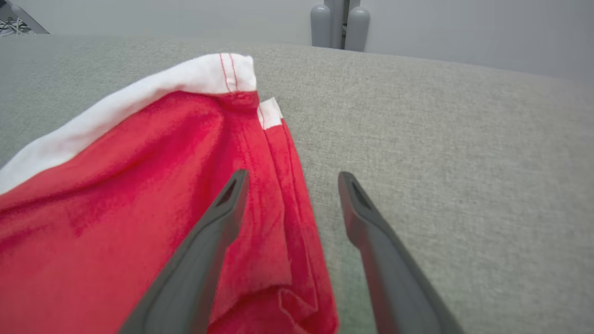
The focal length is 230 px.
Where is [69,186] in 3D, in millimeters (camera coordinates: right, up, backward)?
(-115, -12, -112)

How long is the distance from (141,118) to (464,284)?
178 millimetres

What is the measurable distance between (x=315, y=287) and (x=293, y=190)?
0.048 meters

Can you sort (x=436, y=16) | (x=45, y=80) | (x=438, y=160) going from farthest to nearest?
(x=436, y=16)
(x=45, y=80)
(x=438, y=160)

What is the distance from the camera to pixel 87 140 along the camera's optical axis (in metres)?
0.116

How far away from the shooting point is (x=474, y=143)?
0.449ft

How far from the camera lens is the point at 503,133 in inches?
5.49

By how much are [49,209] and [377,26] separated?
0.501 meters

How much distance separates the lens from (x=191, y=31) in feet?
1.773

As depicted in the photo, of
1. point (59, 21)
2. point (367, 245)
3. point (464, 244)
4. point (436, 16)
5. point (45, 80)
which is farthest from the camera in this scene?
point (59, 21)

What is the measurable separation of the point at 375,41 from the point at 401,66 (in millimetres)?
319

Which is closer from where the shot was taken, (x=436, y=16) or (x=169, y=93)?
(x=169, y=93)

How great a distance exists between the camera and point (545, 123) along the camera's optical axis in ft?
0.466

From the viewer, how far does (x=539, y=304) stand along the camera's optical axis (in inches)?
3.71

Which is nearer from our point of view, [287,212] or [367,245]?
[367,245]

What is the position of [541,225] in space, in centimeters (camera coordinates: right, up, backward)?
(12.7, -3.2, -11.0)

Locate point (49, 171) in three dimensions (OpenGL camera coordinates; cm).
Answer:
(-12.7, -0.4, -11.3)

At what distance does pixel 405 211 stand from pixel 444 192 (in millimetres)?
26

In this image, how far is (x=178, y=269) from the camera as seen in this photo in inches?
2.38

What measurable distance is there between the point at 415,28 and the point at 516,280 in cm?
43.5

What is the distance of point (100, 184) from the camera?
0.119m

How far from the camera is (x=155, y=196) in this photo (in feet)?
0.391

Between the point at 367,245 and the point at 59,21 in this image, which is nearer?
the point at 367,245
